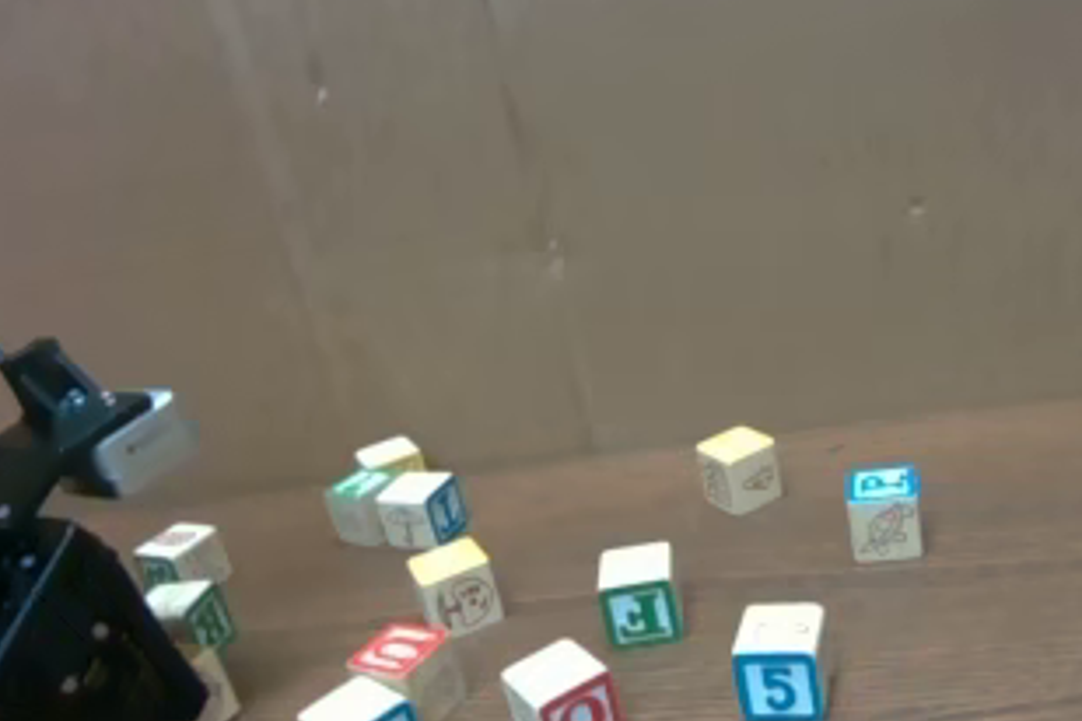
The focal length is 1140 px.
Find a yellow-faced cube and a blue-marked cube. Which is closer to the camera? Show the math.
Yellow-faced cube: pixel (460, 593), depth: about 49.0 cm
Blue-marked cube: pixel (786, 628), depth: about 40.3 cm
Comparison: 40.3 < 49.0
Answer: blue-marked cube
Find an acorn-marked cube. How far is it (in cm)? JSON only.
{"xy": [558, 687], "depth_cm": 39.8}
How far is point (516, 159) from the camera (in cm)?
58.6
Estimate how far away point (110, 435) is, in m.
0.412
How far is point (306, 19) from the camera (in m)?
0.567
